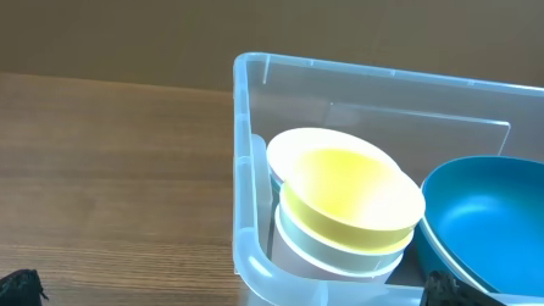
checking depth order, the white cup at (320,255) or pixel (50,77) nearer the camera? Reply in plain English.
The white cup at (320,255), by the look of it.
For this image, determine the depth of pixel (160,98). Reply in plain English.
Somewhere near 56.1 centimeters.
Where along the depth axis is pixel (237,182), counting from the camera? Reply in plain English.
It's about 20.2 centimeters away.
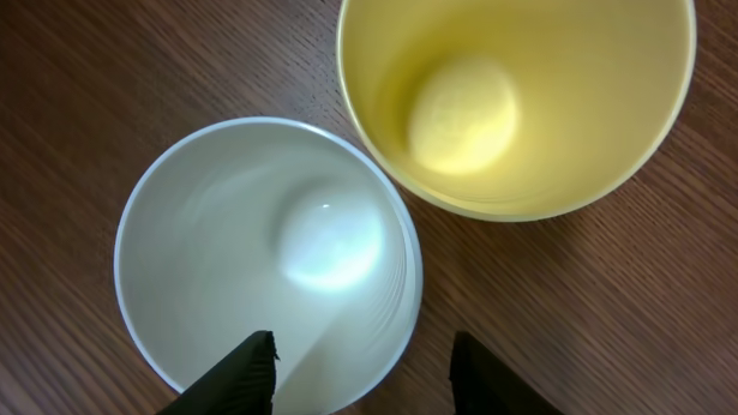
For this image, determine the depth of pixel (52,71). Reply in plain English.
Somewhere near 18.6 centimeters.
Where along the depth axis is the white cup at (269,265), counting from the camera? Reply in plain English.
It's about 17.0 centimeters away.
